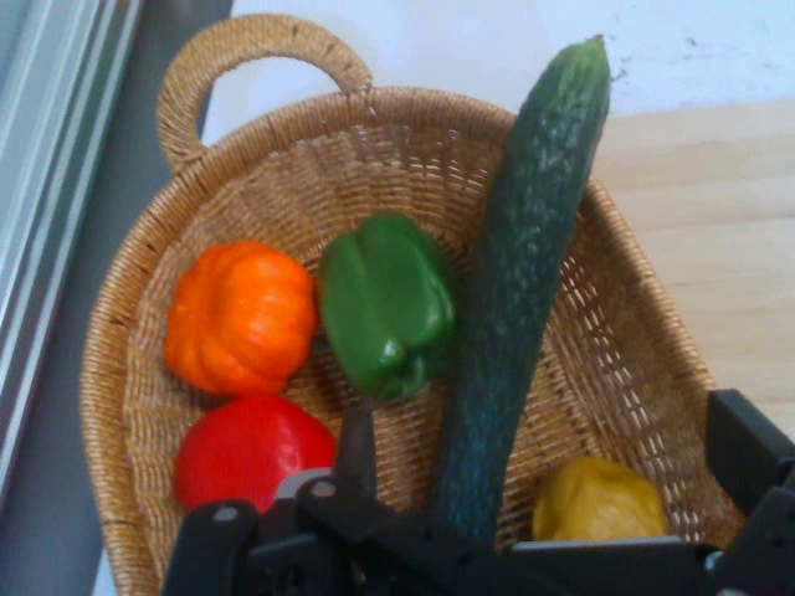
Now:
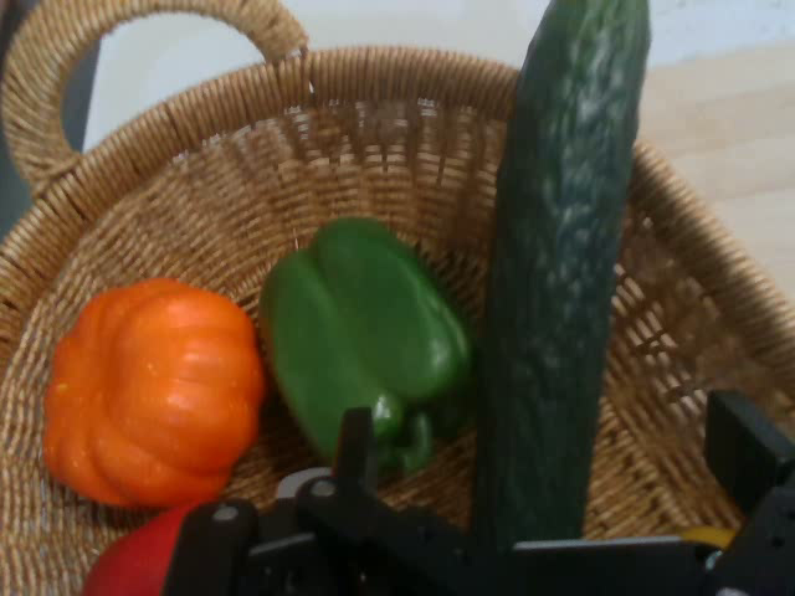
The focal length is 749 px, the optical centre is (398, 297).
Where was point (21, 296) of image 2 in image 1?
[158, 242]
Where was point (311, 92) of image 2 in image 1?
[372, 115]
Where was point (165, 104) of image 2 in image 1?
[268, 117]
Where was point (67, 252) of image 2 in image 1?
[191, 214]
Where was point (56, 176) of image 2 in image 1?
[189, 161]
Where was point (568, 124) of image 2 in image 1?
[532, 170]
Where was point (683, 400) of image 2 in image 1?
[615, 371]
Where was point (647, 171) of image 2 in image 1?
[597, 204]
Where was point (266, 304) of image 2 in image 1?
[322, 268]
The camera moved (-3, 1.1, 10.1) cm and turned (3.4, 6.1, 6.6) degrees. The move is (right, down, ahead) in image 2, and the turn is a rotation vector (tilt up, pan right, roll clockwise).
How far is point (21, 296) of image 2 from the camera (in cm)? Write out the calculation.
In image 1: (158, 242)
Lens distortion: small
Corrected for the turn = (158, 242) rotated by (-3.4, -6.1, -6.6) degrees = (65, 319)
Shift in x = 65 - 21 = 44 px
Pixels from centre = 65 - 398 = -333 px
Depth = (focal length × move right - pixels from centre × move ahead) / shift = (749 × (-3) - (-333) × 10.1) / 44 = (-2247 - (-3363.3)) / 44 = 1116.3 / 44 = 25.4 cm
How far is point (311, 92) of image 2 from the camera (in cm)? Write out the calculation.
In image 1: (372, 115)
Lens distortion: small
Corrected for the turn = (372, 115) rotated by (-3.4, -6.1, -6.6) degrees = (274, 168)
Shift in y = 168 - 92 = 76 px
Pixels from centre = 168 - 297 = -129 px
Depth = (focal length × move down - pixels from centre × move ahead) / shift = (749 × 1.1 - (-129) × 10.1) / 76 = (823.9 - (-1302.9)) / 76 = 2126.8 / 76 = 28.0 cm
